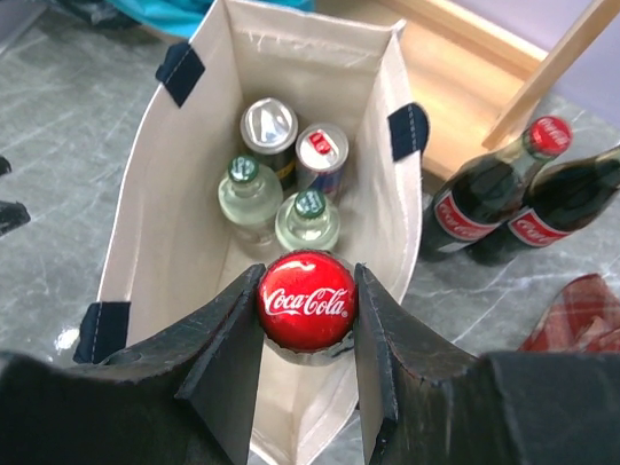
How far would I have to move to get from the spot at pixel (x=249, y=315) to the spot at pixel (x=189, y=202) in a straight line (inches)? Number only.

12.7

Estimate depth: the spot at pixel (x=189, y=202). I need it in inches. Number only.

16.3

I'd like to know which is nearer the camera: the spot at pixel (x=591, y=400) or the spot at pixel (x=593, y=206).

spot at pixel (x=591, y=400)

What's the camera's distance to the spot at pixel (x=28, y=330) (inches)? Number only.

20.4

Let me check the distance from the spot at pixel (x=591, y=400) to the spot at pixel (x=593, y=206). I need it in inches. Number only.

15.1

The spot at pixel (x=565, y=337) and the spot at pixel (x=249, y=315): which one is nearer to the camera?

spot at pixel (x=249, y=315)

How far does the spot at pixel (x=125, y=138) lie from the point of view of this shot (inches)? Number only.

23.0

